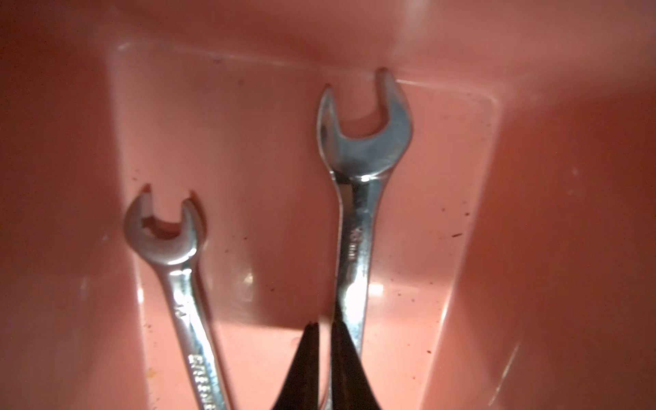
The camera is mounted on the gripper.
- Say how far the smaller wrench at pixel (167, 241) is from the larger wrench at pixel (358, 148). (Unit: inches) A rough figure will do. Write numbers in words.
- Three inches
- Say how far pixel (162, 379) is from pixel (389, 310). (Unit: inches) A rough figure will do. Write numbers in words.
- Four inches
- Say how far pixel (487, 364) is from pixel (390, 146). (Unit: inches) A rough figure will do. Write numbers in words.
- Three inches
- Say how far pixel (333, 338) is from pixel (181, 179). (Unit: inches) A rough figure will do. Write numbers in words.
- Three inches
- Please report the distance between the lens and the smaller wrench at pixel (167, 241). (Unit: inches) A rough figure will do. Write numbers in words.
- Three inches
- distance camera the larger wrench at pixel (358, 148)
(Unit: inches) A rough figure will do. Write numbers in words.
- Three inches
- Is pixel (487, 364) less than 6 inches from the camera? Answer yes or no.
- Yes
